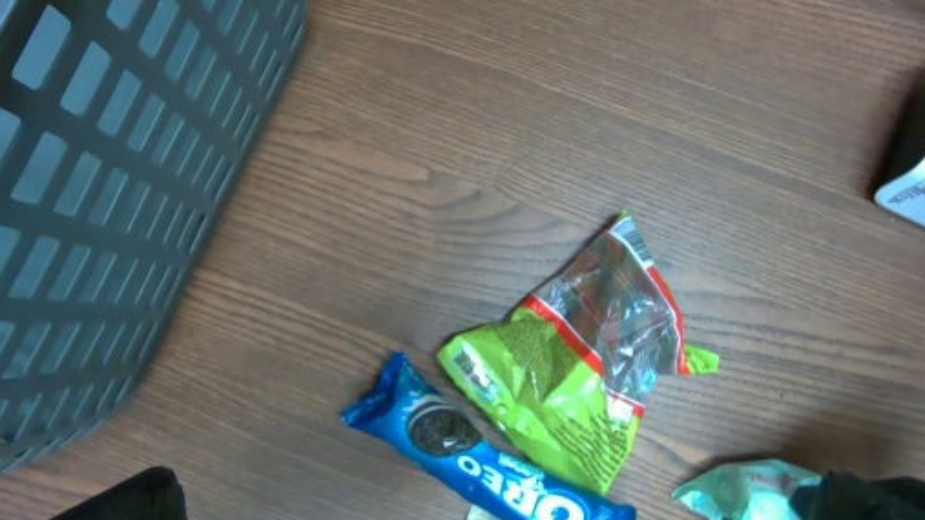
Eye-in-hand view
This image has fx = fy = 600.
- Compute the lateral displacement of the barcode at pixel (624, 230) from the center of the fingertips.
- I'd say 9.1 cm right.
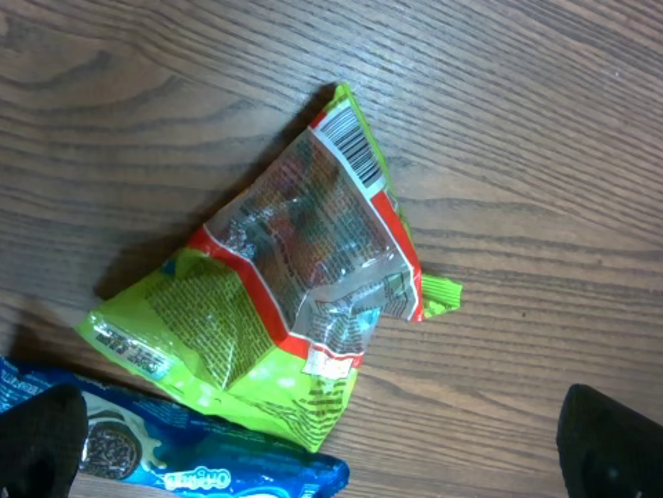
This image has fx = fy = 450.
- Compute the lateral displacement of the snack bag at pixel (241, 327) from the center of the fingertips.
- I'd say 3.3 cm left.
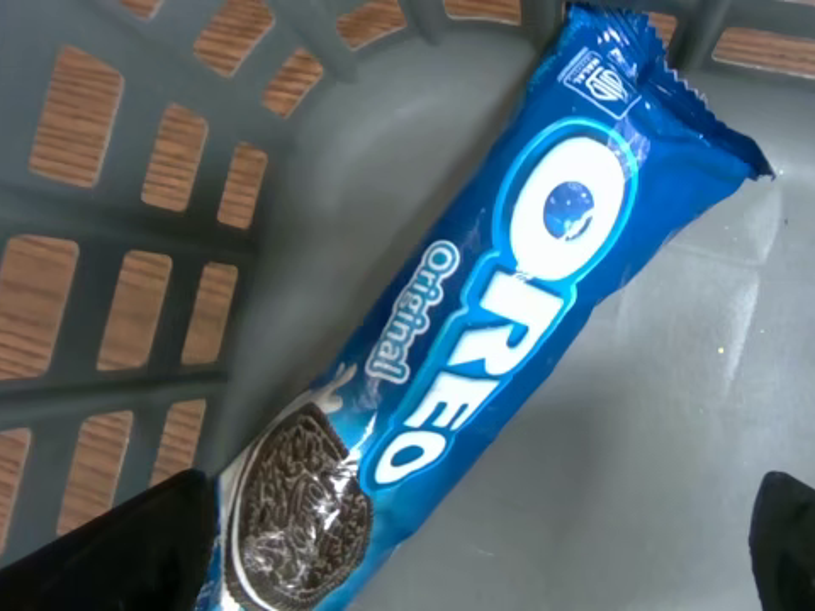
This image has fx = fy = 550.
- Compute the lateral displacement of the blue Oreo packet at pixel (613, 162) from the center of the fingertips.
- I'd say 2.7 cm right.
